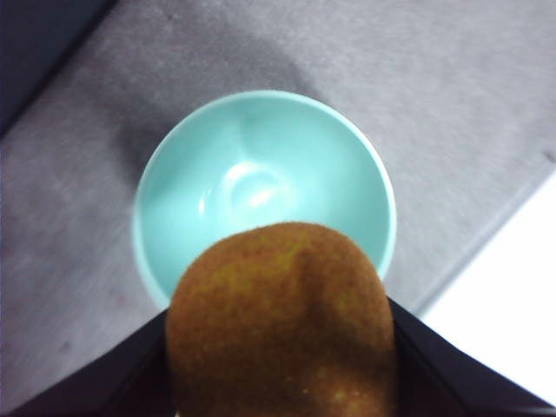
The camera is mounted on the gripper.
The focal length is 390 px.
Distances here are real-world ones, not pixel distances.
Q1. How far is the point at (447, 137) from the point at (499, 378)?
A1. About 193 mm apart.

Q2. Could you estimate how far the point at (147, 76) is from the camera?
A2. Looks like 220 mm.

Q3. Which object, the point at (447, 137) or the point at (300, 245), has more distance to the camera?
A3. The point at (447, 137), I'd say.

